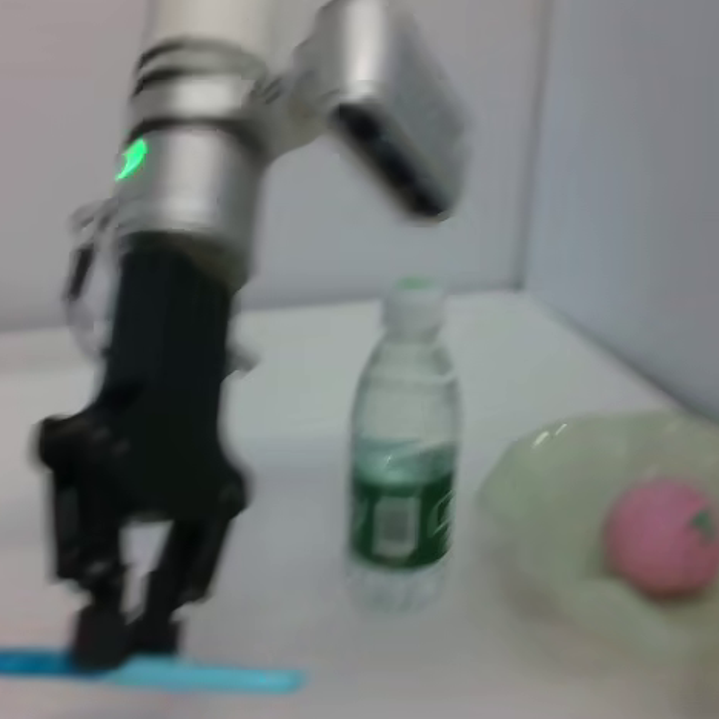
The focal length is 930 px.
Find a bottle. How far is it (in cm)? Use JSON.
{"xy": [407, 400], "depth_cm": 47.6}
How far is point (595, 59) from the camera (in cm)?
83.8
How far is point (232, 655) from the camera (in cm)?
48.6
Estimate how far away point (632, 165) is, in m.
0.803
